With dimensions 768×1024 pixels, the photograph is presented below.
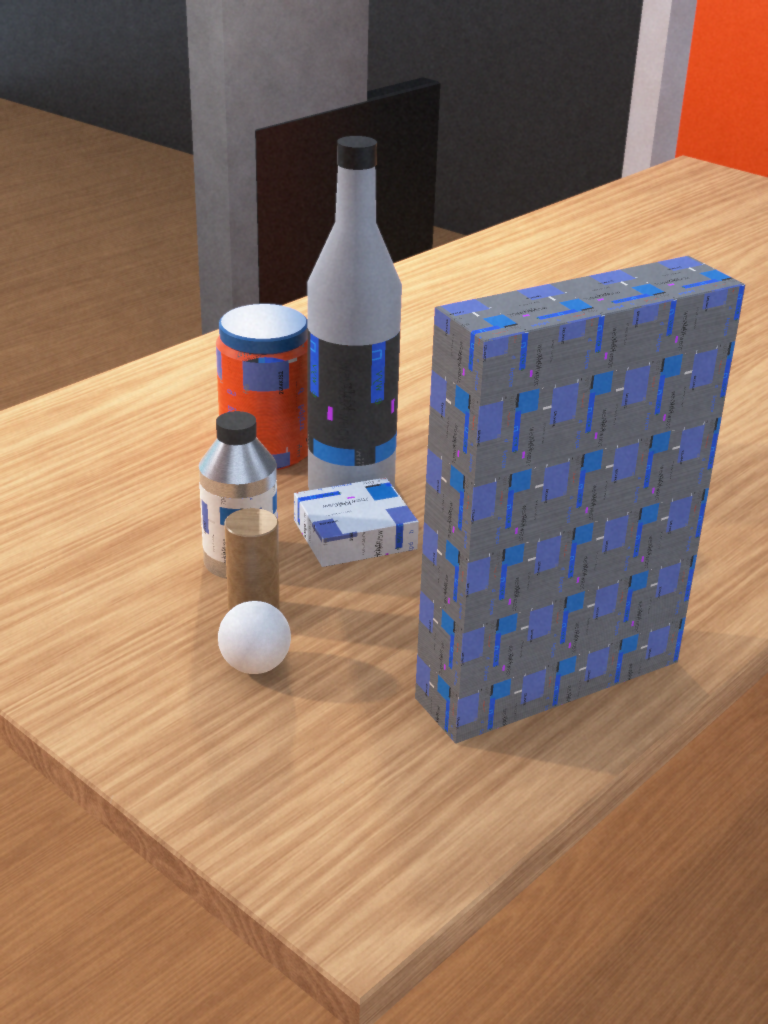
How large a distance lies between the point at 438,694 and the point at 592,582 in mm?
126

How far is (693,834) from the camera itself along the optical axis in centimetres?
208.8

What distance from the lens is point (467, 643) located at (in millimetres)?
850

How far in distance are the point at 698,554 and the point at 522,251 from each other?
0.68 m

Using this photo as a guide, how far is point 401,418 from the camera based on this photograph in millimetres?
1284

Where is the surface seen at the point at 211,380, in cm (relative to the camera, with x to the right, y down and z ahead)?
(-17.2, -13.1, 134.2)

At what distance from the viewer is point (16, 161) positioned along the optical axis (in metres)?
4.84

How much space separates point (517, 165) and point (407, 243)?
166.6cm

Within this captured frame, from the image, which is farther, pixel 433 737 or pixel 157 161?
pixel 157 161

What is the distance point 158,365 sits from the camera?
1367 millimetres

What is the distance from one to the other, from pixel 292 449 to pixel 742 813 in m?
1.26

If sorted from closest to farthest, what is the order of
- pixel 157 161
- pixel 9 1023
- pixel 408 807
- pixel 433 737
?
pixel 408 807
pixel 433 737
pixel 9 1023
pixel 157 161

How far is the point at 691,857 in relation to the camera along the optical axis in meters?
2.05

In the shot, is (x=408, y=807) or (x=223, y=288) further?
(x=223, y=288)

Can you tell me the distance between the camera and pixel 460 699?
2.863 ft

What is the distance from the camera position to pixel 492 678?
87.9cm

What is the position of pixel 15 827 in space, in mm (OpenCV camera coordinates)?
(-564, 483, 2062)
